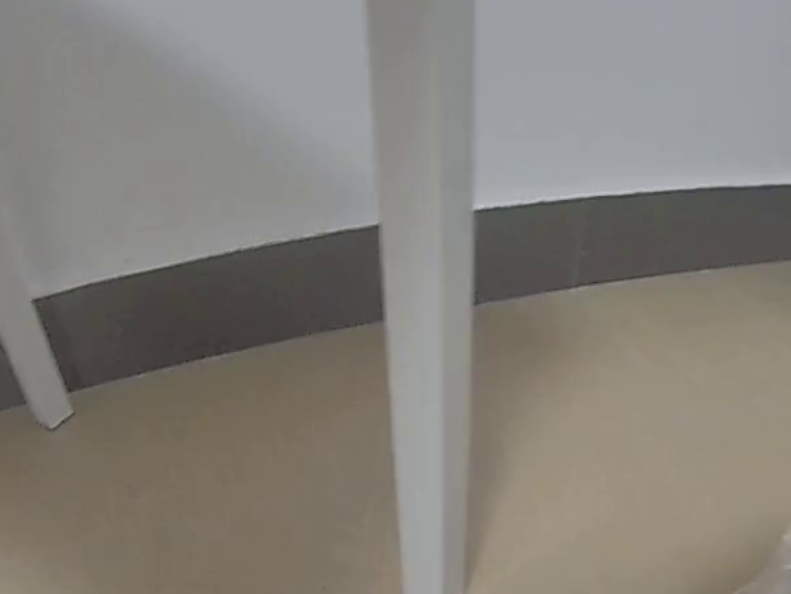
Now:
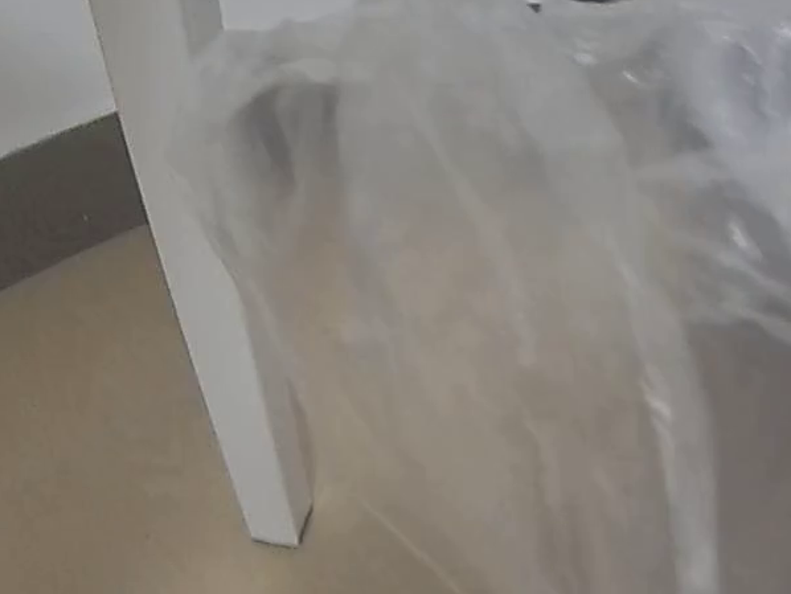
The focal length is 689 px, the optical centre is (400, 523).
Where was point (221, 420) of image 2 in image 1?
[407, 523]
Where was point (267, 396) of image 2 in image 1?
[447, 516]
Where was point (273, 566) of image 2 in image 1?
out of view
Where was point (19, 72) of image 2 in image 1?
[315, 175]
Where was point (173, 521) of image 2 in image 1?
[349, 583]
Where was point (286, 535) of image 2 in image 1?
out of view
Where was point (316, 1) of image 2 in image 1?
[578, 160]
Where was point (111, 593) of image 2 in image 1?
out of view
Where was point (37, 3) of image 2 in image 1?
[341, 122]
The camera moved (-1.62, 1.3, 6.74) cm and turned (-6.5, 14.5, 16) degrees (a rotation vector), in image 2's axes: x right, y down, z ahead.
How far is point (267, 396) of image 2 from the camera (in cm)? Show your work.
Match in image 1: (447, 516)
Lens distortion: small
Without the rotation = (447, 516) rotated by (6.5, -14.5, -16) degrees = (258, 449)
Parallax in y = 449 - 396 = 53 px
Pixels from centre = 449 - 523 = -74 px
Depth = (focal length * move down - pixels from centre * move ahead) / parallax = (689 * 1.3 - (-74) * 6.74) / 53 = (895.7 - (-498.76)) / 53 = 1394.46 / 53 = 26.3 cm
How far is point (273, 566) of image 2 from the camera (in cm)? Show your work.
Match in image 1: out of view, so can't triangulate
Estimated depth: about 32.3 cm
